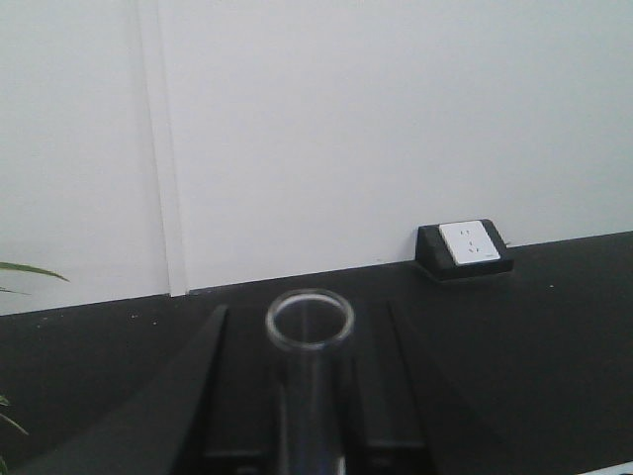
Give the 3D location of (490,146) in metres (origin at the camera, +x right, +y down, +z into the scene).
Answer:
(0.330, -0.125, 0.885)

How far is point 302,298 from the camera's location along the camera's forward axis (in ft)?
0.33

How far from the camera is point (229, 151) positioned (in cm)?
75.4

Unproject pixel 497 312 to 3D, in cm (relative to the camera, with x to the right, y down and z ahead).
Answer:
(29.1, 14.7, 75.3)

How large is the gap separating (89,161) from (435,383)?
706 millimetres

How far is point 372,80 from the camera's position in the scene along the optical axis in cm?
78.0

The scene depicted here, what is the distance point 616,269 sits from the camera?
0.88m

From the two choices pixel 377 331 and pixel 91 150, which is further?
pixel 91 150

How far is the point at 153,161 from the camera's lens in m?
0.73

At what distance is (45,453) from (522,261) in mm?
803

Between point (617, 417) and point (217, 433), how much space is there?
621 mm

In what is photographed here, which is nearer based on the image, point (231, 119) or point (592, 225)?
point (231, 119)

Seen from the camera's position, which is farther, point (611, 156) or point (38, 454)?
point (611, 156)

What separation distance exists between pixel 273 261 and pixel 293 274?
0.04 meters

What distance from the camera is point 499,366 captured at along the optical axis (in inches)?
24.81

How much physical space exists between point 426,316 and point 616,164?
559 millimetres

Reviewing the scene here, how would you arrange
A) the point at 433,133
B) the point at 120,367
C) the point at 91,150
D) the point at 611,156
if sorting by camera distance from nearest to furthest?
the point at 120,367 < the point at 91,150 < the point at 433,133 < the point at 611,156

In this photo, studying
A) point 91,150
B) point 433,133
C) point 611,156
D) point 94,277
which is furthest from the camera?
point 611,156

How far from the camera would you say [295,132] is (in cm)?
77.4

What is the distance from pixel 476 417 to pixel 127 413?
5.5 cm

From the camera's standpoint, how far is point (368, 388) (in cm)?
8.6

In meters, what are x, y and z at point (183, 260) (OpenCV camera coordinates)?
(-0.199, 0.071, 0.789)

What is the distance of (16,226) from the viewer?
2.306ft
